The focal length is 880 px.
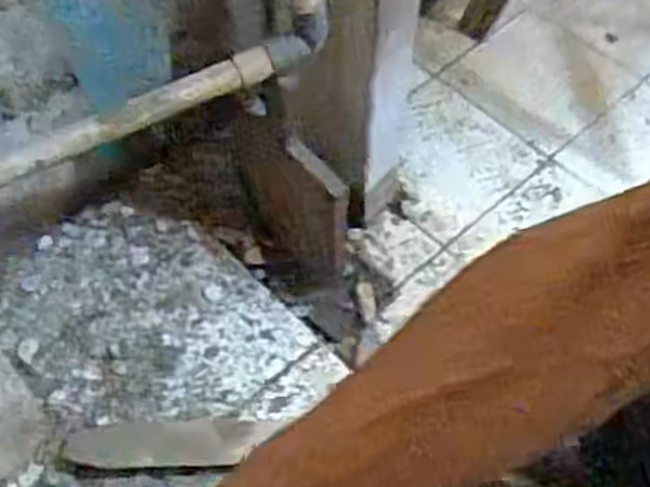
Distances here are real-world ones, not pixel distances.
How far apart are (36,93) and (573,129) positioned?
1.069 meters

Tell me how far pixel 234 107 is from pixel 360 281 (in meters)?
0.390

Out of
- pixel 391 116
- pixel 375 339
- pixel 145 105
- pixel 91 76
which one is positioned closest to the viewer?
pixel 145 105

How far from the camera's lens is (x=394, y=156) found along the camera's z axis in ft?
5.755

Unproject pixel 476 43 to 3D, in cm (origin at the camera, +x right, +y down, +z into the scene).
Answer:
(33.6, -44.6, 196.0)

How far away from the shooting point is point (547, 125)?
5.970ft

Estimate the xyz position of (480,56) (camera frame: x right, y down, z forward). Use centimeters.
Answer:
(33.7, -40.5, 191.1)

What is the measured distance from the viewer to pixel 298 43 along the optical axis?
3.893 ft

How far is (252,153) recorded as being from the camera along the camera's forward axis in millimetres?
1619

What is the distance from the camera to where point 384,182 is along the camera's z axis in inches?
66.69

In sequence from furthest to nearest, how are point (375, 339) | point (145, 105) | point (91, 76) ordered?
point (375, 339)
point (91, 76)
point (145, 105)

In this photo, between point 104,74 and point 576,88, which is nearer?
point 104,74

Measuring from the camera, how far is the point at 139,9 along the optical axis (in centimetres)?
137.7

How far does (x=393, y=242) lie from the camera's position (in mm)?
1634

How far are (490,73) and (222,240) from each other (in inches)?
28.31

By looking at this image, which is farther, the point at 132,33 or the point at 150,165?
the point at 150,165

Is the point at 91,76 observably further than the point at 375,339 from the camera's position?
No

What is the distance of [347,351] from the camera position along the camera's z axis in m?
1.507

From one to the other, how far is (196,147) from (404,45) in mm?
528

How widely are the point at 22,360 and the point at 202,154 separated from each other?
0.481m

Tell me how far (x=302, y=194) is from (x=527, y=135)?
50.9cm

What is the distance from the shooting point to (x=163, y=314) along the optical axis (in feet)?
4.962

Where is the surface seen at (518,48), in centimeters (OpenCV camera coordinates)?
(42.3, -42.7, 192.8)
